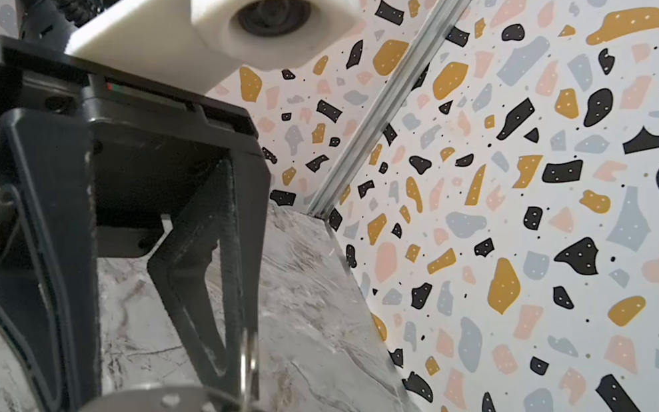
The depth of pixel (624, 87) minus the depth of pixel (10, 143) comes out to 46.8 centimetres.
Measured from the camera, pixel (575, 92) is 61.1 centimetres away.
The direct distance between pixel (575, 92) and pixel (395, 331) works out to 39.0 centimetres.
